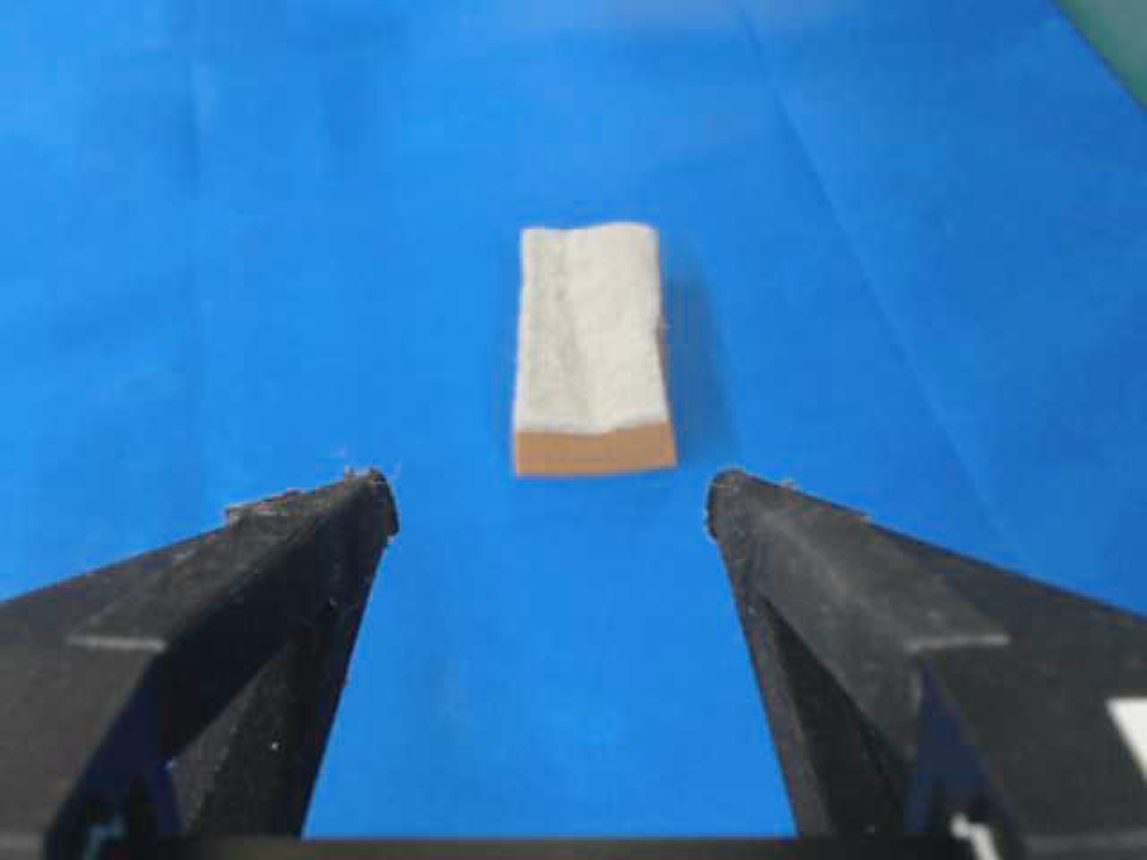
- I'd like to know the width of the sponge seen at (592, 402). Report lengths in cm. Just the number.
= 5.4
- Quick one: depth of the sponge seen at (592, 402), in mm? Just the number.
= 412
